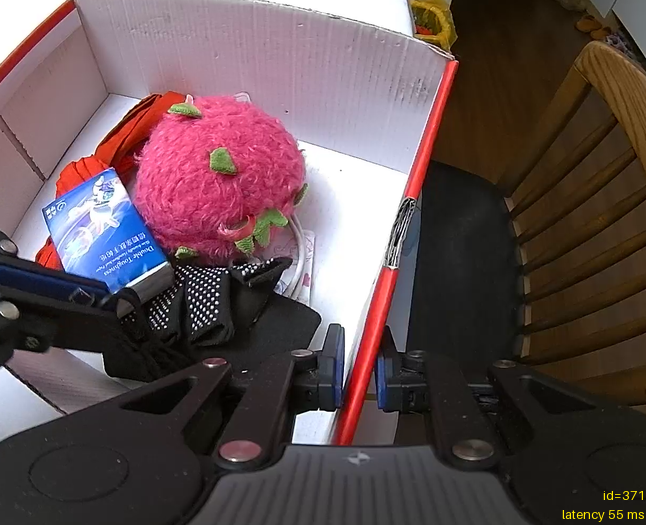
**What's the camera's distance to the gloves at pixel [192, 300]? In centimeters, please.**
18.1

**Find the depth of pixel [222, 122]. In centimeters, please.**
18.2

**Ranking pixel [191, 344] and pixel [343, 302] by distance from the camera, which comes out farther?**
pixel [343, 302]

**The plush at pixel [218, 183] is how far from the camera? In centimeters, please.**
17.3

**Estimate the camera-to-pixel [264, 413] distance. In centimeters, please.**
6.8

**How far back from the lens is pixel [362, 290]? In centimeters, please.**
23.2

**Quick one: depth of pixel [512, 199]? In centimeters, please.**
62.6

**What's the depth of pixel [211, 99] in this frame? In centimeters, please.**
19.2

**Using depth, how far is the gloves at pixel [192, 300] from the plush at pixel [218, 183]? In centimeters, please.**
5.6

